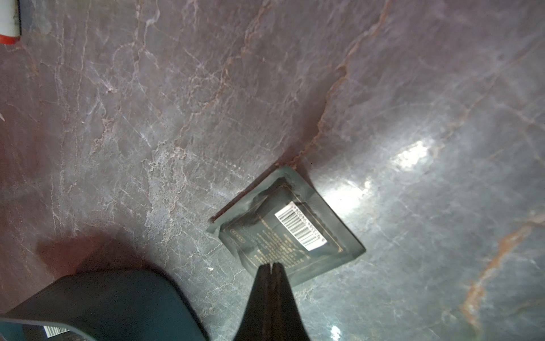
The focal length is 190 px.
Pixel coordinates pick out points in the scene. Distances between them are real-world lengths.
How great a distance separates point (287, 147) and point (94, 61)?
14.8cm

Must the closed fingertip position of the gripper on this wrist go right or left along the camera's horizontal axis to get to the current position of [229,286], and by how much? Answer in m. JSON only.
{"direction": "left", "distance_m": 0.038}

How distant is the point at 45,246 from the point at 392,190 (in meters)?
0.42

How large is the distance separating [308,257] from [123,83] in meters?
0.18

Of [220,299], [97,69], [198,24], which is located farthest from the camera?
[220,299]

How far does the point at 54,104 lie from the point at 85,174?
0.06 m

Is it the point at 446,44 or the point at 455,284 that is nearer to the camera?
the point at 446,44

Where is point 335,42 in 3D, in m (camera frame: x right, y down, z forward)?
(0.032, -0.056, 0.092)

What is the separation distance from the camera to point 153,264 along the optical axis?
206 mm

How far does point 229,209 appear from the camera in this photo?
0.14m

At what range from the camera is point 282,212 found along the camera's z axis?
5.10 inches

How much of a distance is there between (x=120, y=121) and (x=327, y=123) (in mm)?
154

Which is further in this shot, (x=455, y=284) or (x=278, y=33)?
(x=455, y=284)

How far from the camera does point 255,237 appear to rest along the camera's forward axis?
147mm

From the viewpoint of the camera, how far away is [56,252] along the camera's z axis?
0.26m

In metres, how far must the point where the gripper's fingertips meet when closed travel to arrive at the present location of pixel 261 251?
0.06

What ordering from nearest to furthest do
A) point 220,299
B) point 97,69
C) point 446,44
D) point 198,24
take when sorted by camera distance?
point 446,44, point 198,24, point 97,69, point 220,299

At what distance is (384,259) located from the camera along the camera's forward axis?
0.413 ft

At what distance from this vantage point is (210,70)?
0.11 m

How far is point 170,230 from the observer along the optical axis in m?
0.18

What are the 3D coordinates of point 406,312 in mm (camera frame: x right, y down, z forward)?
(98, 96, 135)

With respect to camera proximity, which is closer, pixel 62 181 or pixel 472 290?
pixel 472 290

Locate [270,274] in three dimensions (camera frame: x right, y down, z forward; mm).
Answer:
(1, 46, 90)

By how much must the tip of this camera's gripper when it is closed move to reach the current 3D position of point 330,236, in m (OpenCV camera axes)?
(0.041, -0.008, 0.033)

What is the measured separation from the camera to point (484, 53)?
0.260 feet

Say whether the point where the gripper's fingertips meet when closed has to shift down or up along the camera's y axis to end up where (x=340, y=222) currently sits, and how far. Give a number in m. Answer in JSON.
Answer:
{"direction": "up", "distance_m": 0.018}

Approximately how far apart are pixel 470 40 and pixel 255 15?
9.5 cm
